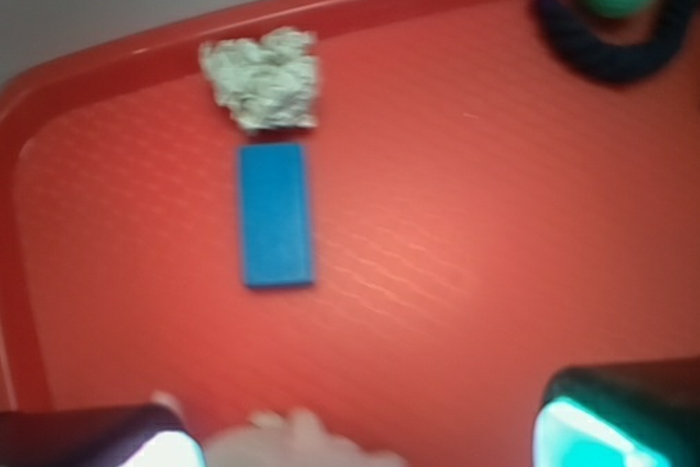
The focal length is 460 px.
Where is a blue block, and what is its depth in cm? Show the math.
Pixel: (275, 194)
Edges: (270, 144), (279, 286)
Span in pixels = sqrt((279 - 270)**2 + (286 - 144)**2) = 142 px
Actual span ~ 6.1 cm
Distance from the camera = focal length * actual span / span in pixels = 460 * 6.1 / 142 = 19.8 cm
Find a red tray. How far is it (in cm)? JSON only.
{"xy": [524, 219], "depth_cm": 21.0}
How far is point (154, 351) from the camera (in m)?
0.192
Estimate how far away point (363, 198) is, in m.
0.207
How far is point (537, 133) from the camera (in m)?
0.217
